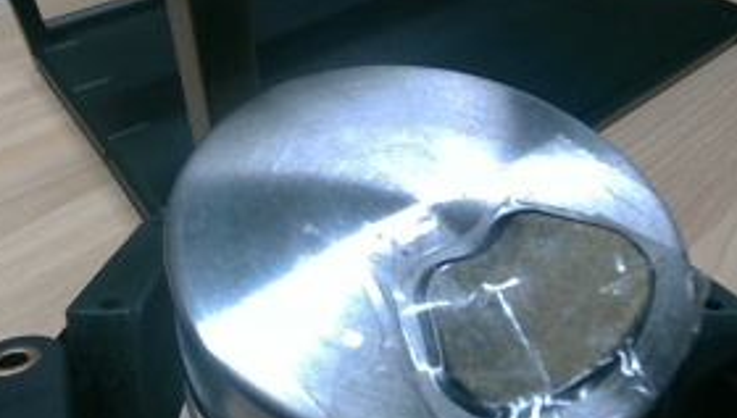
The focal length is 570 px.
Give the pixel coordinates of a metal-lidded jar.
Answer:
(417, 282)

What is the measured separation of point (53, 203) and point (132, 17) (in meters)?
0.110

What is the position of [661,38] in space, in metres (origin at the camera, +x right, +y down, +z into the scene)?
(0.131, -0.077, 0.264)

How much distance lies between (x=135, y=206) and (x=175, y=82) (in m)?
0.062

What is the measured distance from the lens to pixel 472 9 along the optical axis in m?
0.278

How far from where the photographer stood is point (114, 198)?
0.202 metres

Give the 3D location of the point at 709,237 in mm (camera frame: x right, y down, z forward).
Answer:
(112, 9, 196)

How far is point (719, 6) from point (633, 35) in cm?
5.7

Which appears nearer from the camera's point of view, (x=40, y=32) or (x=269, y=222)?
(x=269, y=222)

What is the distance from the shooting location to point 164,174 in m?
0.188

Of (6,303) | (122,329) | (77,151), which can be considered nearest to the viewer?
(122,329)

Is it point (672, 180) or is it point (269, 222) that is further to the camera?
point (672, 180)

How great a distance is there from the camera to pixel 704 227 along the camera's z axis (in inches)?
7.84

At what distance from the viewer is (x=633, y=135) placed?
232 millimetres

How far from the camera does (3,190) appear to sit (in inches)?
7.98

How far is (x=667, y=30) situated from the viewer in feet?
0.883

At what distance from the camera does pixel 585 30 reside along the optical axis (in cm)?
26.7

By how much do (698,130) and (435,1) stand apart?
130 millimetres
